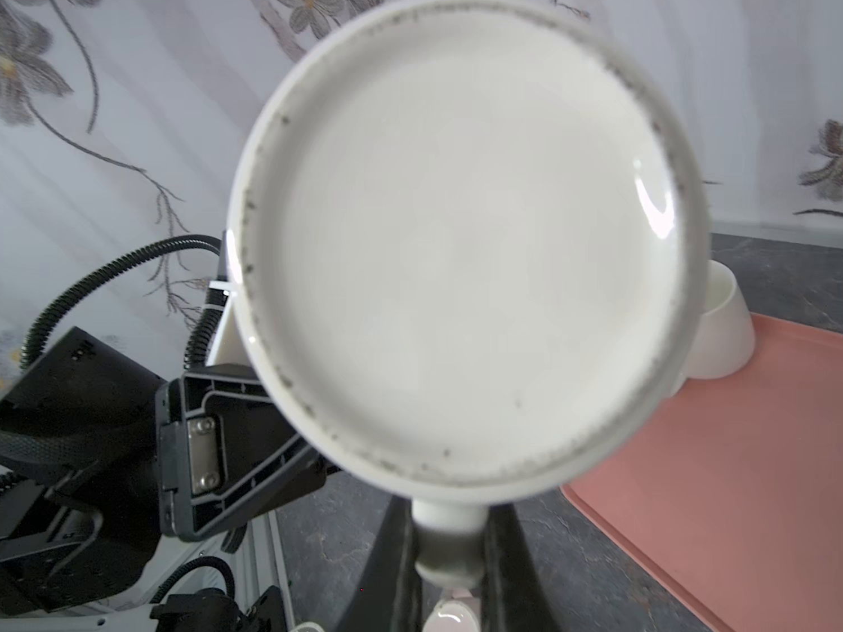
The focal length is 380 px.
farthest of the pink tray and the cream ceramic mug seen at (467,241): pink tray
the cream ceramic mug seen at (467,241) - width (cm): 7.6
